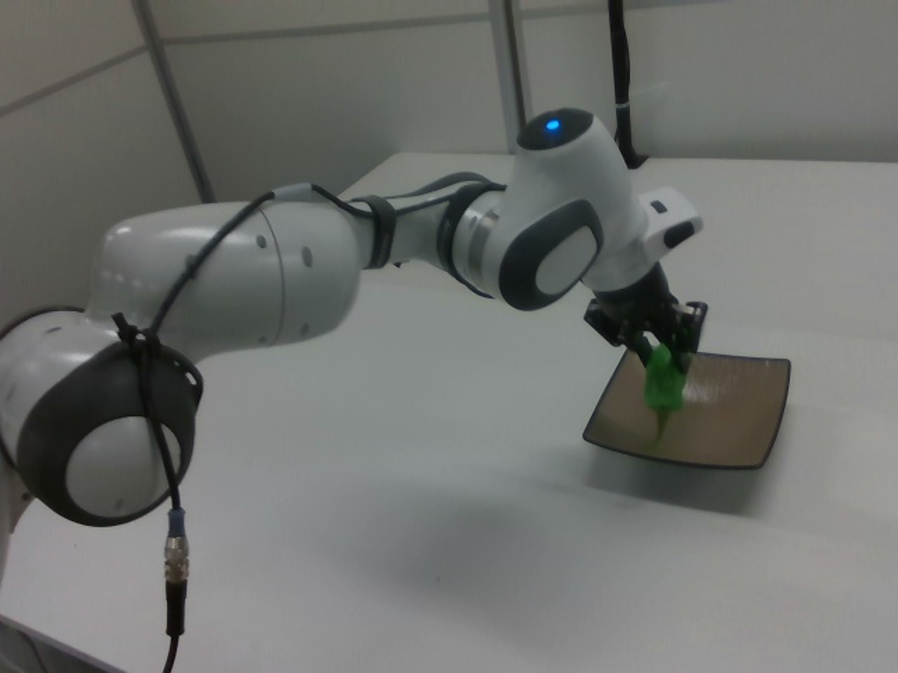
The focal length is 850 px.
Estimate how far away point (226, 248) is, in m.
0.577
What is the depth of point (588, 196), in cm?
75.0
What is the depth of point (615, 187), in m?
0.761
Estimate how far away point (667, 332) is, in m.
0.923
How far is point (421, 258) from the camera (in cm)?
82.6
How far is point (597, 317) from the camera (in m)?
0.952
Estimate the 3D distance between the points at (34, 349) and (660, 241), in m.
0.551
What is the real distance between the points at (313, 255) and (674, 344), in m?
0.470
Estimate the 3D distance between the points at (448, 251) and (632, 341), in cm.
27.4
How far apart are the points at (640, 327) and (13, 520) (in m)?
0.628
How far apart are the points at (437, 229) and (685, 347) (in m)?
0.312
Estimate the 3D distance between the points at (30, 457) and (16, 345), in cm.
11.1
